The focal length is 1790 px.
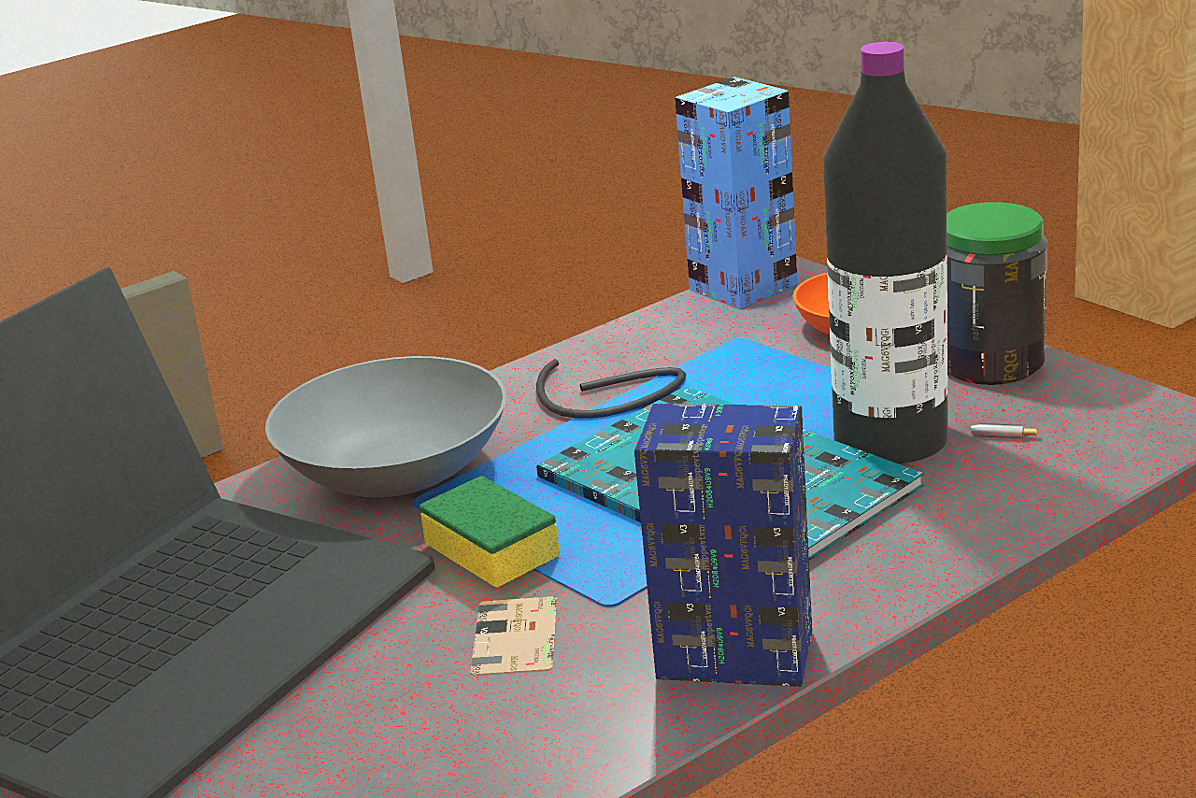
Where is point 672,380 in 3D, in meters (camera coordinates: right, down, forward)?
(0.063, -0.015, 1.525)

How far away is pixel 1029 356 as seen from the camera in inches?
57.38

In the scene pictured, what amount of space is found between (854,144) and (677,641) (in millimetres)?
384

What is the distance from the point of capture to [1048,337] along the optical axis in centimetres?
325.9

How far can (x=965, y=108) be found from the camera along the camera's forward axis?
4.434m

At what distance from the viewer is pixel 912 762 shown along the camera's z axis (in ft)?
7.322

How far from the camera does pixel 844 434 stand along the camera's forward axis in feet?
4.517

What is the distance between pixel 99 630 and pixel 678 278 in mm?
2505

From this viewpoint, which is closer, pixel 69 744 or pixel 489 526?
pixel 69 744

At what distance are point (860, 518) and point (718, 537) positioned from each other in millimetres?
229

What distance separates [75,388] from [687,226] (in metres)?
0.606

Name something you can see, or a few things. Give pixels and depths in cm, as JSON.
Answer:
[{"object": "laptop", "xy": [145, 569], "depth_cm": 130.5}, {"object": "bowl", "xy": [388, 423], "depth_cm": 147.7}]

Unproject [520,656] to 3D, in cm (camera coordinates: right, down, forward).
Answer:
(-5.1, 17.0, 118.4)

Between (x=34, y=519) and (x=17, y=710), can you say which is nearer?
(x=17, y=710)

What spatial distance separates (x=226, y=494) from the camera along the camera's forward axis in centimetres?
142.2

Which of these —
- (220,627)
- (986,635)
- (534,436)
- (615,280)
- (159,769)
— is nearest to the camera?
(159,769)

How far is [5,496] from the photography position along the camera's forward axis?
1251 mm

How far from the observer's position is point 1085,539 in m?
1.268
